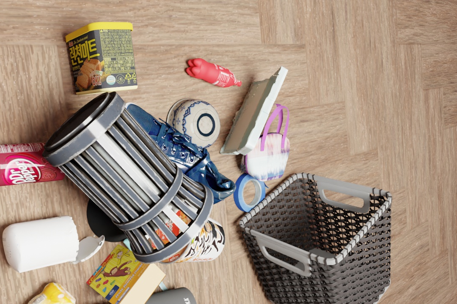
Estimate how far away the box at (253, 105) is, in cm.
84.0
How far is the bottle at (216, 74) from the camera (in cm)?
83.5
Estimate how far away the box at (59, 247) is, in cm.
63.5
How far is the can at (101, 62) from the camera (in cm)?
63.9
